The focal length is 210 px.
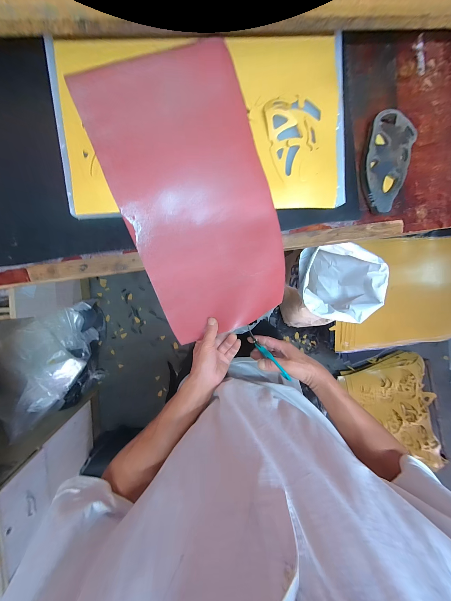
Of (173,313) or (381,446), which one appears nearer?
(381,446)

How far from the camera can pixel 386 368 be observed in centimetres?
143.5

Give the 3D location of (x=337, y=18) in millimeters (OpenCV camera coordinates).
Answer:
(220, -556, 408)

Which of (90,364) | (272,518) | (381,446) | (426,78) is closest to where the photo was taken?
(272,518)

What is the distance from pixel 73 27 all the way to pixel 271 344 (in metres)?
0.69

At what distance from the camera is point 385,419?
1.41 meters

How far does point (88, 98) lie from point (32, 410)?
113.4 centimetres

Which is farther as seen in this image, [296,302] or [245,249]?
[296,302]

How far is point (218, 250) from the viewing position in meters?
0.46

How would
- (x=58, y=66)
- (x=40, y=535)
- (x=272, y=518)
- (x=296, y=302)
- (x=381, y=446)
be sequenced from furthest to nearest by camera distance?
(x=296, y=302) > (x=58, y=66) > (x=381, y=446) > (x=40, y=535) > (x=272, y=518)

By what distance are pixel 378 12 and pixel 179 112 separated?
1.461 ft

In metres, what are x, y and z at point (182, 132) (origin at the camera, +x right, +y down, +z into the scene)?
(-0.089, -0.349, 0.429)

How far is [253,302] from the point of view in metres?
0.47

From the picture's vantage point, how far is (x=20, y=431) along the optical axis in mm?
832

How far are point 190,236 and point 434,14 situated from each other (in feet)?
2.29

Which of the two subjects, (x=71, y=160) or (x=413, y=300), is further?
(x=413, y=300)

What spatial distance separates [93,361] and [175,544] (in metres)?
1.36

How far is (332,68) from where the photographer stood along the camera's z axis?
45.5cm

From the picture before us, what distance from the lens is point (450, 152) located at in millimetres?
548

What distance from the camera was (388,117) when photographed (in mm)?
495

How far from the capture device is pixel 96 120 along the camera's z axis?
405mm

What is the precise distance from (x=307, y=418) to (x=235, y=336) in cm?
19.2

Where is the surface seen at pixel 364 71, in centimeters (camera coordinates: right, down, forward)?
(33.6, -55.3, 49.9)
